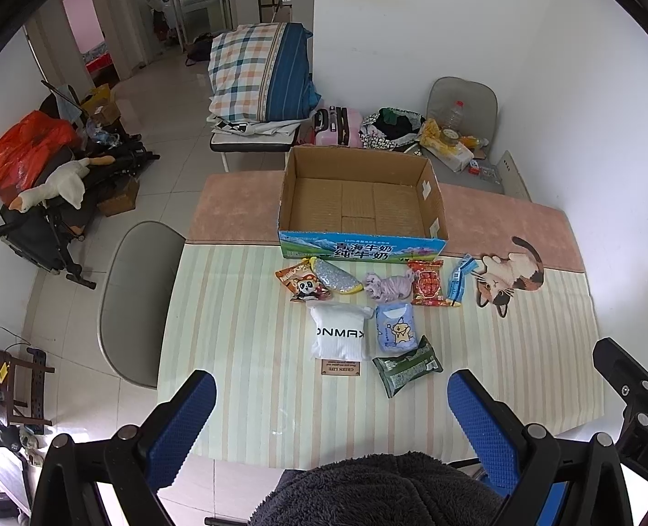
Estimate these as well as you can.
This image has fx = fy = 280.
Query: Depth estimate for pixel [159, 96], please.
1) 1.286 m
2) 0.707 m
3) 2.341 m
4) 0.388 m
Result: 3)
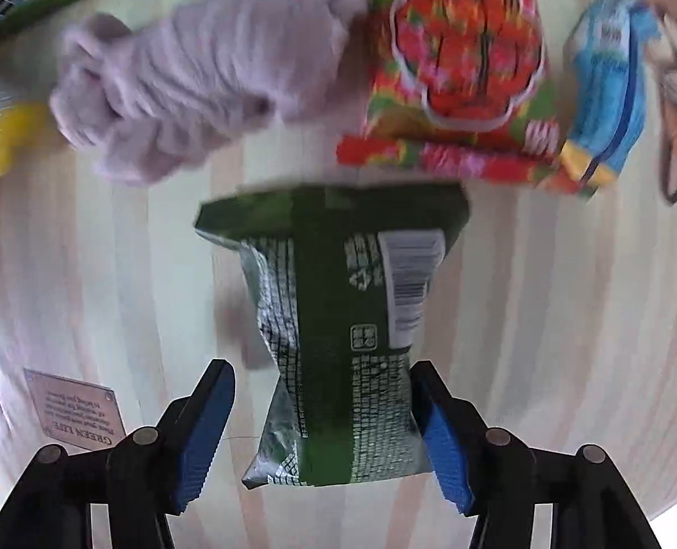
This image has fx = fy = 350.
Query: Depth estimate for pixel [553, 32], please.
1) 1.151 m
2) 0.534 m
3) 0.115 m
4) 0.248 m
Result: 3)
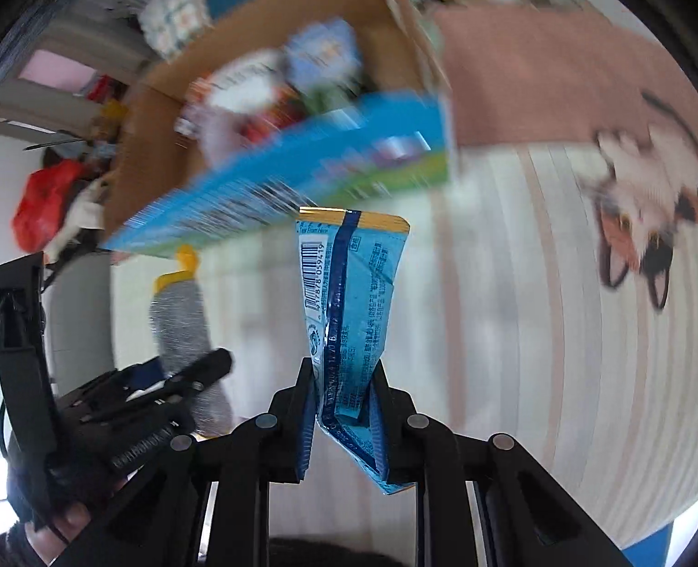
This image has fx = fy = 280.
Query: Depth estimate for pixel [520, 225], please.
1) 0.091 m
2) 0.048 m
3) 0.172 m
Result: 3)
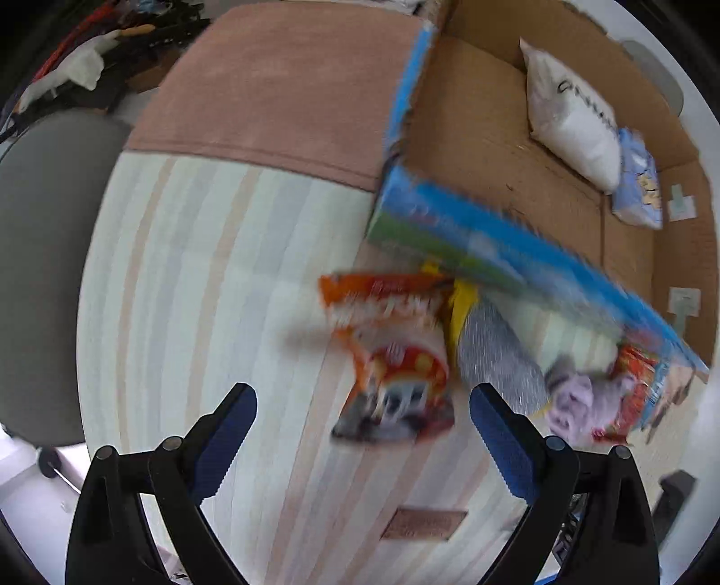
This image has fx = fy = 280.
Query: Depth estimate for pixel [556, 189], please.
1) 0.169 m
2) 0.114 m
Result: 1)
